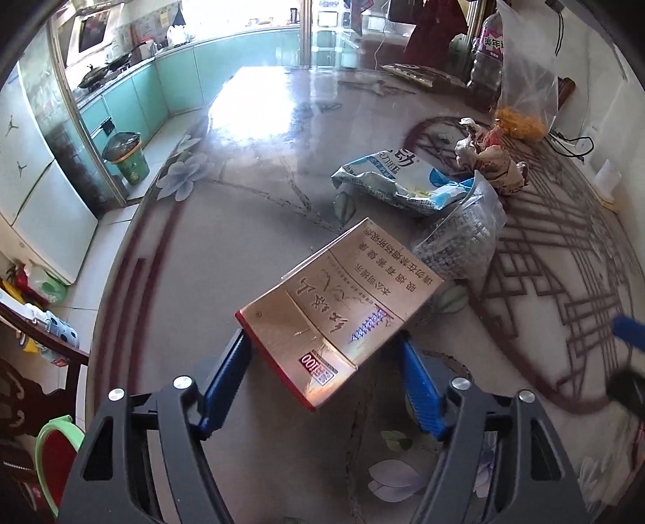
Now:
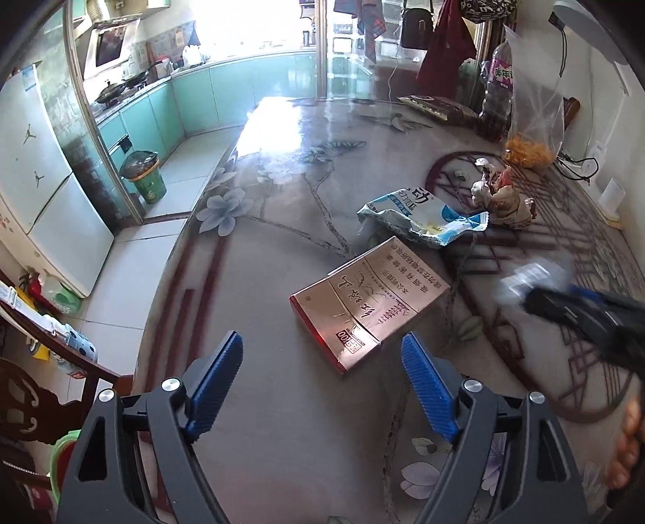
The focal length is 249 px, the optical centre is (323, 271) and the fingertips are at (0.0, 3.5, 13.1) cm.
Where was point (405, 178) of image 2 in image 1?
[384, 140]
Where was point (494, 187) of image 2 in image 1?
[480, 147]
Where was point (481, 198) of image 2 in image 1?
[467, 159]
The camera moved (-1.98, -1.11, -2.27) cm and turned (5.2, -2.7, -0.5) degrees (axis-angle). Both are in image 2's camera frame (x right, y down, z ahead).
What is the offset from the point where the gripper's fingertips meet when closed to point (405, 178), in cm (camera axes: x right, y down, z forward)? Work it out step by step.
Match in image 1: (384, 140)
Lens distortion: too large to triangulate
Depth by eye: about 25.3 cm
Right of the camera: about 9.2 cm
Down from the camera: about -10.4 cm
From the fingertips = (right, down, depth) - fingertips = (9.2, -10.4, 25.3) - (0.0, 3.5, 13.1) = (9.2, -13.9, 12.2) cm
Would closing now pinch that exact spot? no
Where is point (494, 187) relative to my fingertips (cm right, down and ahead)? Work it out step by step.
Match in image 1: (480, 147)
Lens distortion: too large to triangulate
Depth by eye: about 19.2 cm
Right of the camera: about 16.9 cm
Down from the camera: about -8.3 cm
From the fingertips = (right, down, depth) - fingertips = (16.9, -8.3, 19.2) - (0.0, 3.5, 13.1) = (16.9, -11.8, 6.1) cm
Would closing now pinch that exact spot? no
